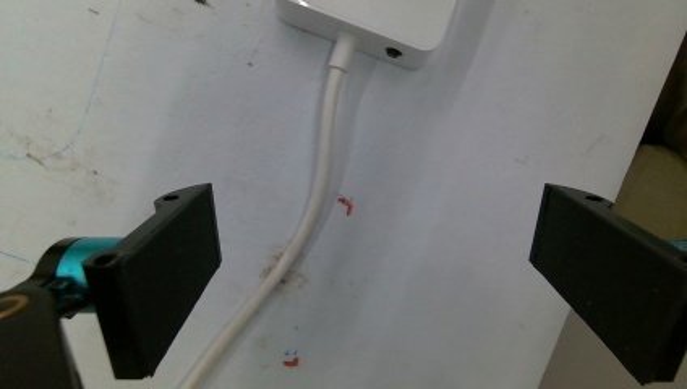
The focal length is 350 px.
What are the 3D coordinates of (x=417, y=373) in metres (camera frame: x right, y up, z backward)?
(0.043, -0.105, -0.205)

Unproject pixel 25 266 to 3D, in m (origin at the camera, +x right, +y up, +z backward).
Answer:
(-0.178, -0.040, -0.196)

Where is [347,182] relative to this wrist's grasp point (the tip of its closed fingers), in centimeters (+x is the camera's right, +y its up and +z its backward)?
(-0.7, 1.4, -8.3)

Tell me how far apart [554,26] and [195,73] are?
20.0 centimetres

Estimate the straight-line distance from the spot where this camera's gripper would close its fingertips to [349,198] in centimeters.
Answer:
8.4

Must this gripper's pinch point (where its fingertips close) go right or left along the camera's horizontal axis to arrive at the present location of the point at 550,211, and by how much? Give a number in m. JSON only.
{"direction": "right", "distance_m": 0.048}

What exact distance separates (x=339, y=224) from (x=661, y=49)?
206 millimetres

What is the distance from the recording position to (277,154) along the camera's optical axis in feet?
0.64

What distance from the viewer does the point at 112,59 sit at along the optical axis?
7.47 inches

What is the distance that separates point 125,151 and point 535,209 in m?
0.23

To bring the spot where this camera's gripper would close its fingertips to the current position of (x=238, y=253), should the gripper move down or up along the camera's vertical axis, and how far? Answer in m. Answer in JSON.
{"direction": "down", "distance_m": 0.026}

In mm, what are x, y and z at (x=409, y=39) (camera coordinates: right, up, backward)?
(31, 73, -164)

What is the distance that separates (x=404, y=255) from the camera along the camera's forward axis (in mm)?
200

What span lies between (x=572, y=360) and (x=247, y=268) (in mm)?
199

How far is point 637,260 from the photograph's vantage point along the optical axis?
68 mm

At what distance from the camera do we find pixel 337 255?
199 mm

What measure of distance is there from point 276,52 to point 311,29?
2.3 centimetres

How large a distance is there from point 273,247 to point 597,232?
15.5cm

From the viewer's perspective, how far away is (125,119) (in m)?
0.19

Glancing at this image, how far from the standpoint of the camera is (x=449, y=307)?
203 millimetres

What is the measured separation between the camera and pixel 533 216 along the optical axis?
201 millimetres

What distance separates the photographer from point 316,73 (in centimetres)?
19.2
